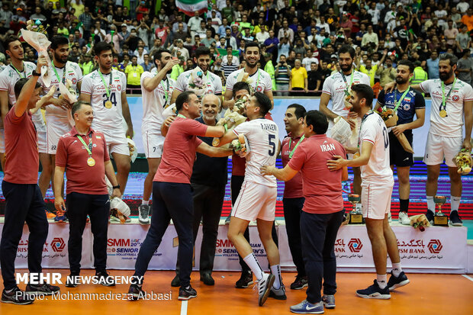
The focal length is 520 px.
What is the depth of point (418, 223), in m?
7.305
